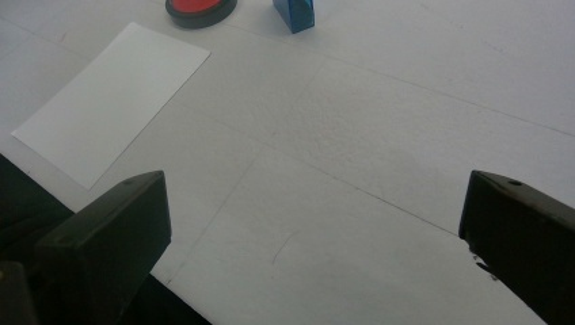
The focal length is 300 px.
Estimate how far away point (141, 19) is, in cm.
29.7
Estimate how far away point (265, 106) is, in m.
0.222
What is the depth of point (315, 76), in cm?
22.8
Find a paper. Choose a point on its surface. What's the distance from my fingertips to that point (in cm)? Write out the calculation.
Where the fingertips would meet: pixel (310, 179), depth: about 11.2 cm
Paper: pixel (80, 132), depth: about 23.8 cm
Ahead = object depth - fingertip depth = 23.8 - 11.2 = 12.6 cm
Right of the fingertips: about -17.7 cm
Down from the fingertips: about -3.1 cm
Distance = sqrt(ahead^2 + right^2 + down^2) = sqrt(12.6^2 + (-17.7)^2 + (-3.1)^2) = 21.9 cm
